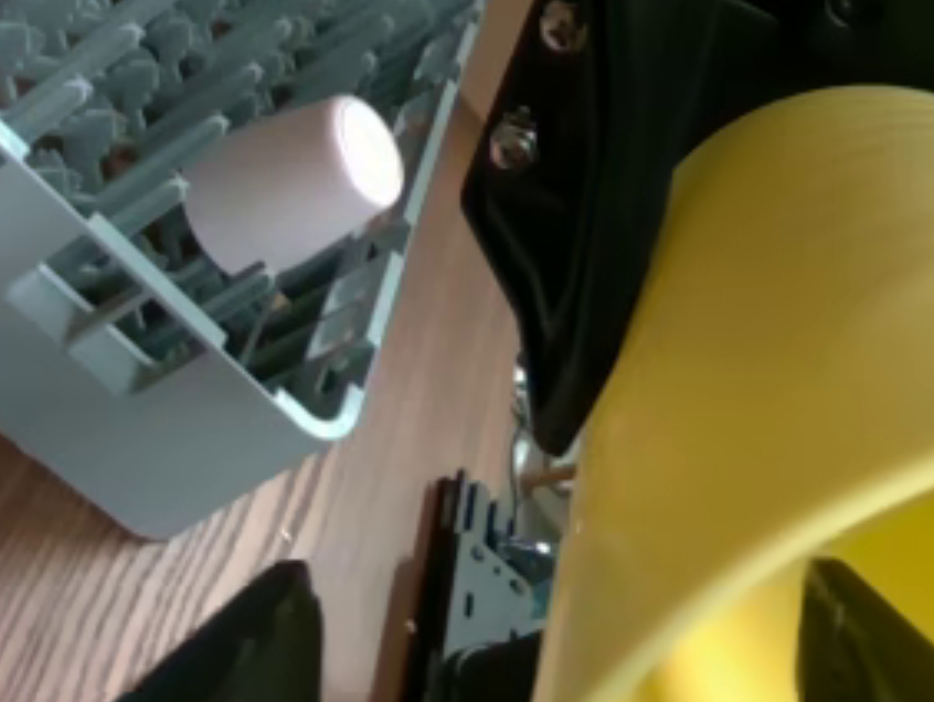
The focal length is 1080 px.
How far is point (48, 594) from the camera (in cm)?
40.6
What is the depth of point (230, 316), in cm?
50.5
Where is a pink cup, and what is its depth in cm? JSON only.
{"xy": [296, 177], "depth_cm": 47.9}
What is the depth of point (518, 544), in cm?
64.2
